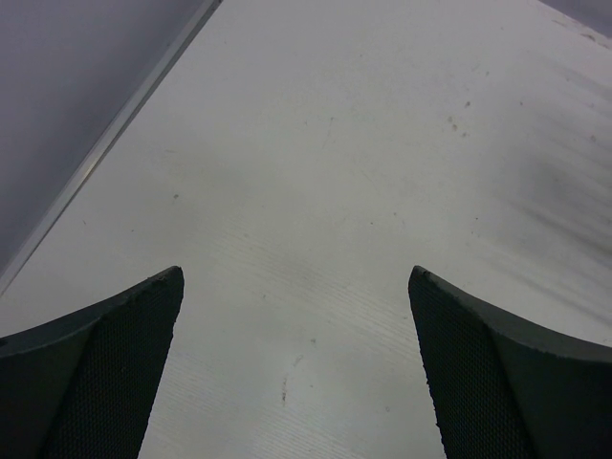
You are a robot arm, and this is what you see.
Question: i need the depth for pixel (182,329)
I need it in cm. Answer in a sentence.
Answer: The picture puts pixel (182,329) at a depth of 33.5 centimetres.

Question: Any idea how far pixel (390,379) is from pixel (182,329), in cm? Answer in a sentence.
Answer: Pixel (182,329) lies at a distance from pixel (390,379) of about 19.7 centimetres.

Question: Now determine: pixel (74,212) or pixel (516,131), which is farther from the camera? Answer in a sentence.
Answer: Comparing pixel (516,131) and pixel (74,212), the more distant object is pixel (516,131).

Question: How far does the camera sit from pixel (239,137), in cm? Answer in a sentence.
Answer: The z-distance from the camera to pixel (239,137) is 38.9 centimetres.

